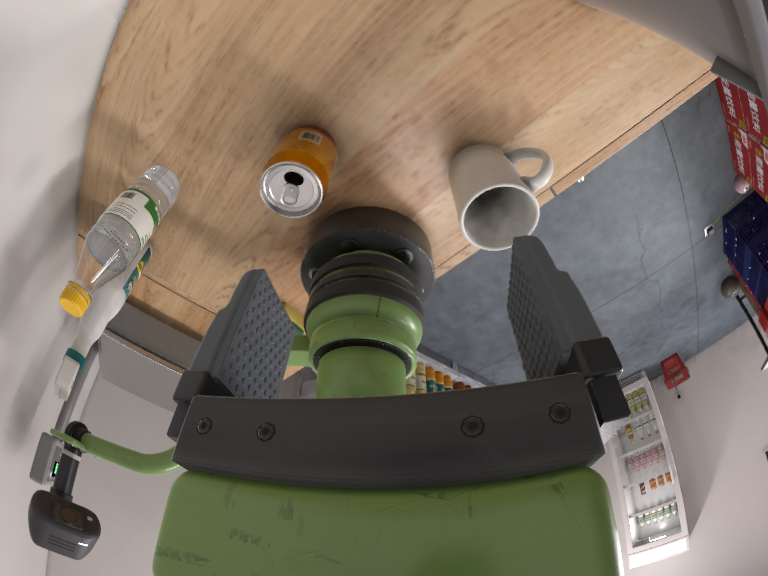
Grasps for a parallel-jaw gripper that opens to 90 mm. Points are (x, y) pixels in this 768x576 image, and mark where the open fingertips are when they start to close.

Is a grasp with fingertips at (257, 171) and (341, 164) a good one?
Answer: Yes

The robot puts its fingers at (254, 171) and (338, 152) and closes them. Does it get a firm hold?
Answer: Yes

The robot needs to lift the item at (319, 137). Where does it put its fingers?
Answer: [[258, 155], [338, 190]]

